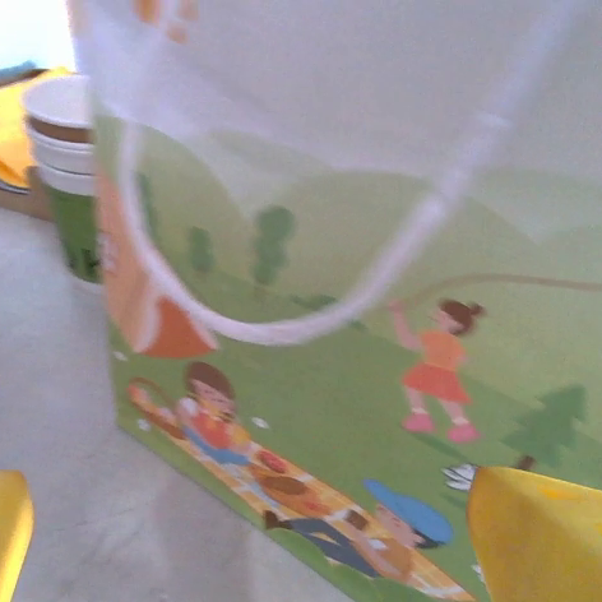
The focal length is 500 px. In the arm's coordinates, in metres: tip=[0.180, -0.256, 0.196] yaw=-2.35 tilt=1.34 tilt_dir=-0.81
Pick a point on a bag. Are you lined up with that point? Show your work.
Bag: at (380, 211)
Going straight down, the gripper lands: below the image
Error right in the image ≈ 0.035 m
Error up in the image ≈ 0.074 m
Image right, in the arm's axes = (cos(yaw), sin(yaw)) = (cos(-2.35), sin(-2.35)) = (-0.703, -0.711)
Image up, in the arm's axes = (-sin(yaw), cos(yaw)) = (0.711, -0.703)
Move = error right · image right + error up · image up = 0.035 · (-0.703, -0.711) + 0.074 · (0.711, -0.703) = (0.028, -0.077) m
Target = tip + move = (0.180, -0.256) + (0.028, -0.077) = (0.208, -0.333) m
Length of the move = √(0.028² + (-0.077)²) = 0.082 m
Lined up (within 0.02 m)? 0.082 ≥ 0.02, so no
